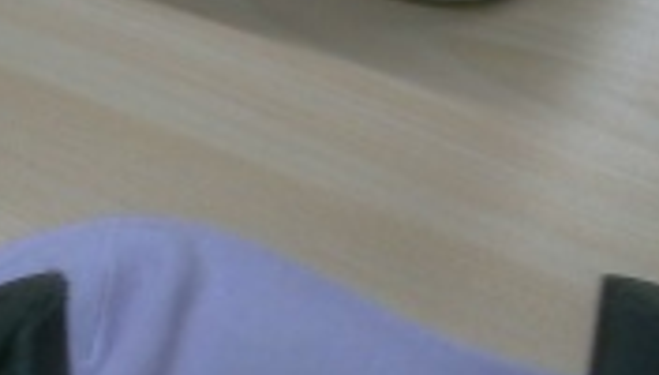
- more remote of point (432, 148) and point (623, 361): Point (432, 148).
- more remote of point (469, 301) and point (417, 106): Point (417, 106).
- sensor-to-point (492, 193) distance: 19.7 cm.
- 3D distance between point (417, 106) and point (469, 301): 6.1 cm.
